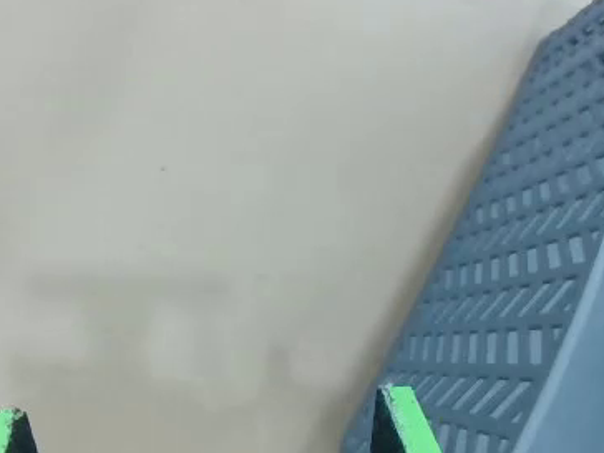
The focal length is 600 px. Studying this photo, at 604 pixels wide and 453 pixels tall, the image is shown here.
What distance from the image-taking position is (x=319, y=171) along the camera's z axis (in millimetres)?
275

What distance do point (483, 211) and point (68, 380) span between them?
197mm

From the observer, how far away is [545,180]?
23.4cm

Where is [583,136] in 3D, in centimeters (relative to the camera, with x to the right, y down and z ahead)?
(11.1, -3.6, 21.9)

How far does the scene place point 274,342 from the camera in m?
0.255

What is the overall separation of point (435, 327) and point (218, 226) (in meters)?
0.101

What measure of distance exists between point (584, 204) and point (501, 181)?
0.281 ft

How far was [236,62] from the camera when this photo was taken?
0.271 meters

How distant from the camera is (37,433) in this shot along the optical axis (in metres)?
0.219

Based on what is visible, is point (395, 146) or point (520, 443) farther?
point (395, 146)

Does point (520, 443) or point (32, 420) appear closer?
point (520, 443)

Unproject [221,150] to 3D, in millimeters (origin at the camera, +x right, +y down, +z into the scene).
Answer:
(-35, -34, 262)

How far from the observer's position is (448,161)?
298 millimetres

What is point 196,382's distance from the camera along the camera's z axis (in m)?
0.243

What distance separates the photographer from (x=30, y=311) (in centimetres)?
22.6

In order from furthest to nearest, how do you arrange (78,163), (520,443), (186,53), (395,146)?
(395,146) > (186,53) > (78,163) > (520,443)

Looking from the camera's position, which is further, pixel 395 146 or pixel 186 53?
pixel 395 146

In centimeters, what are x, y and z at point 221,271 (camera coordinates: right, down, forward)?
(-3.4, 1.9, 25.4)

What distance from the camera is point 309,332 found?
10.27 inches

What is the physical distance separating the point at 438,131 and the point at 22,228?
0.662 ft

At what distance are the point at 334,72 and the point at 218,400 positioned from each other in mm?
161

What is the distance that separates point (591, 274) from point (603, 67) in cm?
12.1

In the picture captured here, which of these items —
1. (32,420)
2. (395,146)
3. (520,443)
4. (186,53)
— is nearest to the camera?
(520,443)
